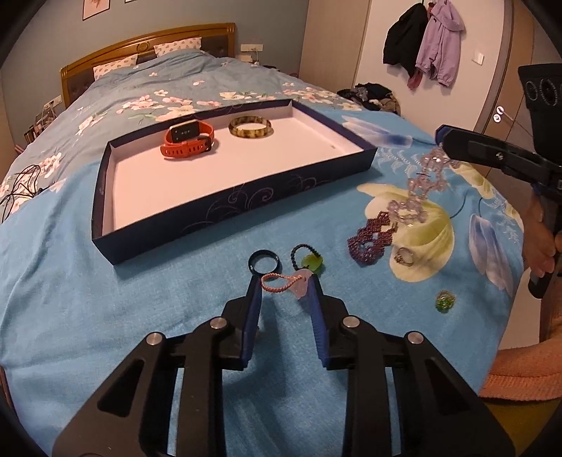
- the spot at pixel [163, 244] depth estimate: 15.0 cm
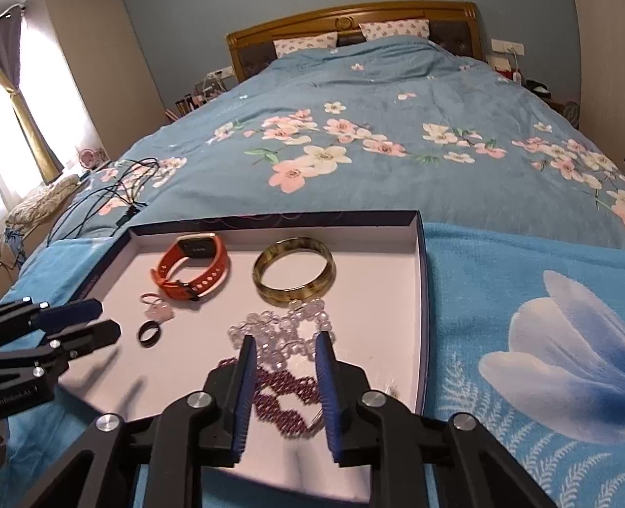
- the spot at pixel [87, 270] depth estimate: 29.7 cm
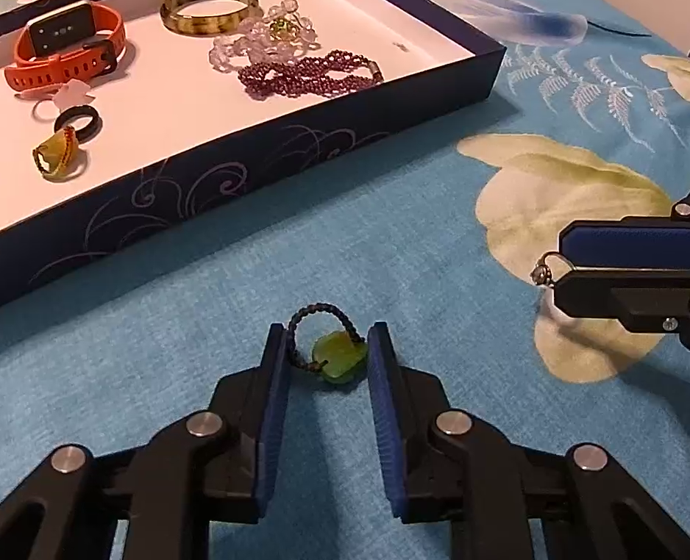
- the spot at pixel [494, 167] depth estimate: 18.9 cm
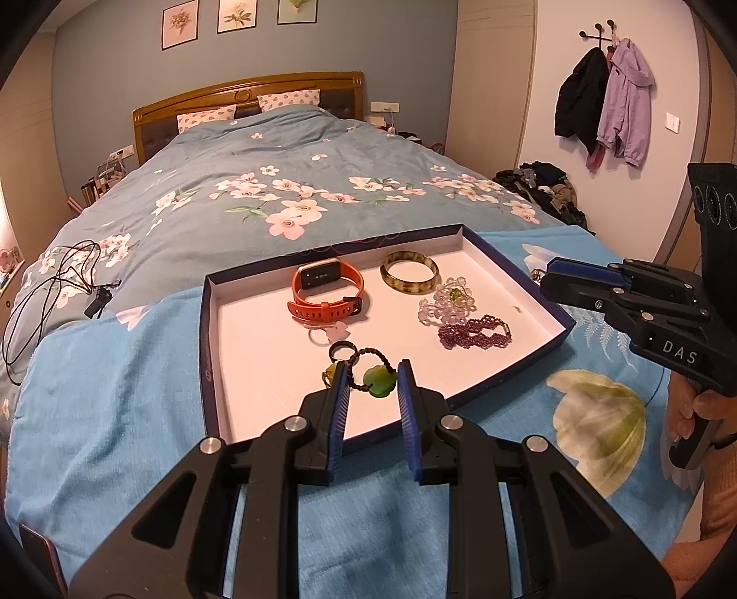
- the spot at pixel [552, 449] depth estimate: 6.0 cm
